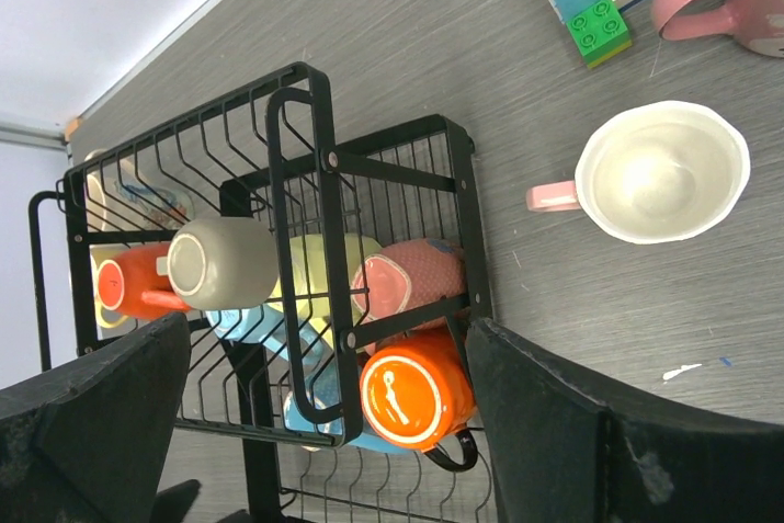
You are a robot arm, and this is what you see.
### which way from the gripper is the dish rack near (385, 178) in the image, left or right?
right

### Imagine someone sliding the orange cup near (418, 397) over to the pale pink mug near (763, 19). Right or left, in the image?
right

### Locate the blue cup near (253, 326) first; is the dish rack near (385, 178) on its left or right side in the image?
right

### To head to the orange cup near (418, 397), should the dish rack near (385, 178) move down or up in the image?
down

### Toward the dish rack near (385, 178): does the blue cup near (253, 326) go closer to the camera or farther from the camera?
closer

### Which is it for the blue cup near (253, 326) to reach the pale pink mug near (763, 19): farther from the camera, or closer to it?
closer

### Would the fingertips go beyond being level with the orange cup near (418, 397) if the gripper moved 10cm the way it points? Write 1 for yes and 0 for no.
1

